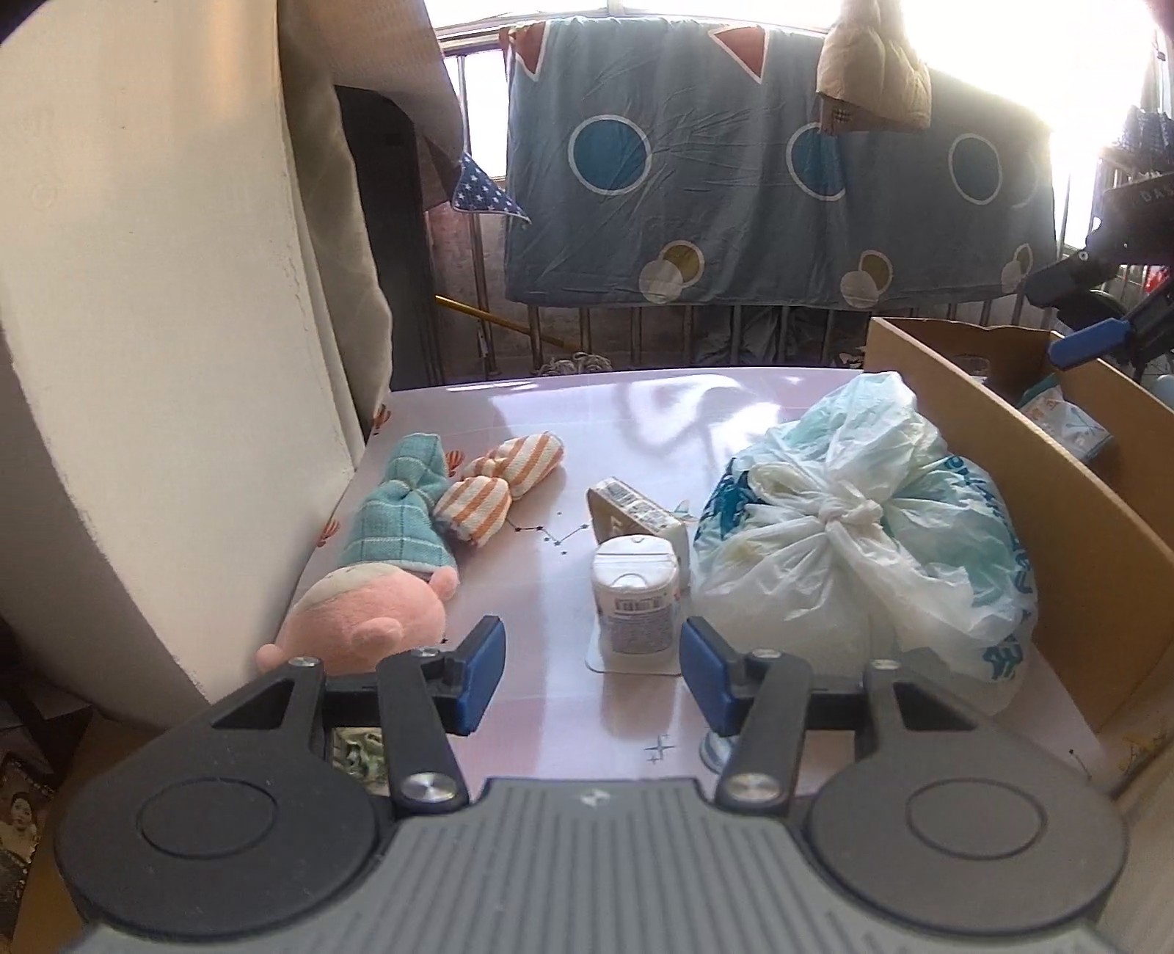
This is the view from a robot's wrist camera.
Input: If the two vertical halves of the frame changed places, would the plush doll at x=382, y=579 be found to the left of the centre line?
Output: No.
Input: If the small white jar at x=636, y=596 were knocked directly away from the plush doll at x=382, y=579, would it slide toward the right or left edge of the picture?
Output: Right.
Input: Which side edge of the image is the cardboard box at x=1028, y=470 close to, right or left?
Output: Right.
